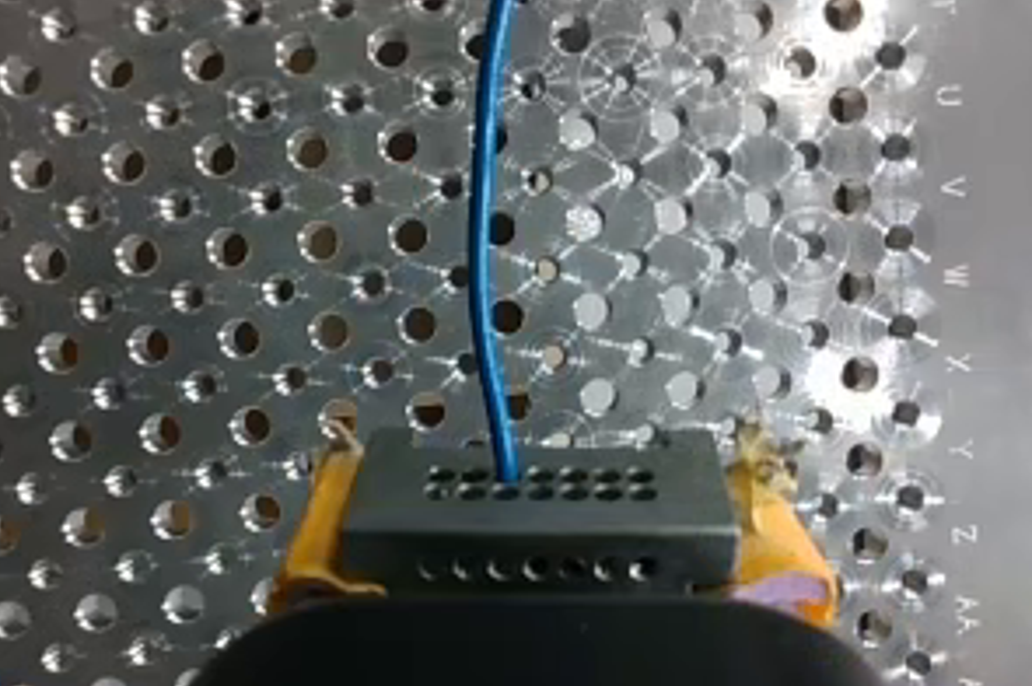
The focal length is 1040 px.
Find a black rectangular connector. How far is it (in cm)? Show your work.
Position in the image: (613, 519)
Edges: (348, 512), (732, 512)
Size in pixels = 732 - 348 = 384 px
Real size ≈ 4.1 cm
Depth = focal length · real size / size in pixels = 1040 · 4.1 / 384 = 11.1 cm
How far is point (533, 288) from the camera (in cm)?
23.9
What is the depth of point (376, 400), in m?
0.240
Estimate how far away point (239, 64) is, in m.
0.230
